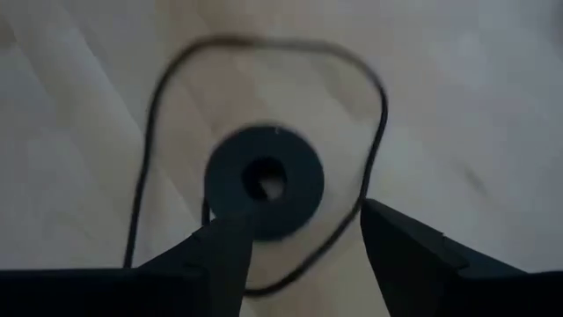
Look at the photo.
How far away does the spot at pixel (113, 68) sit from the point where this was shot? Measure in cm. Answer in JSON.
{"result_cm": 22.1}
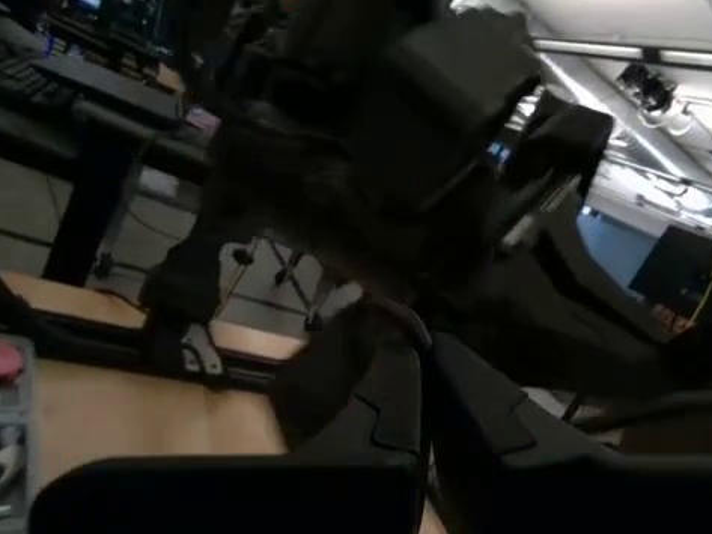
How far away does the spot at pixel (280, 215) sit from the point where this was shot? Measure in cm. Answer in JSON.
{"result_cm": 20.4}
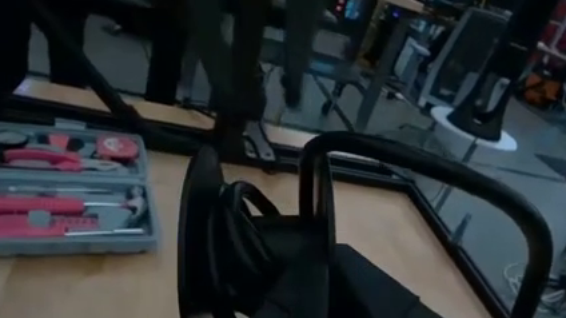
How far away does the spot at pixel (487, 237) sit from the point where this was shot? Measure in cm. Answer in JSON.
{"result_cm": 256.0}
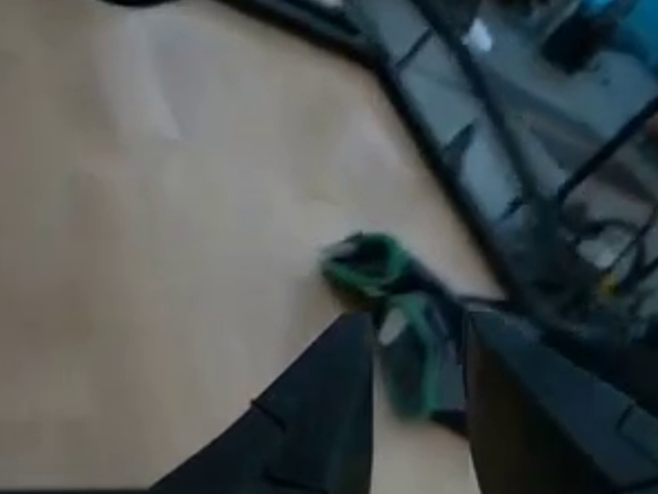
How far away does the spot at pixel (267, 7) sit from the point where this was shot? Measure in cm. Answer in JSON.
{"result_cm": 71.6}
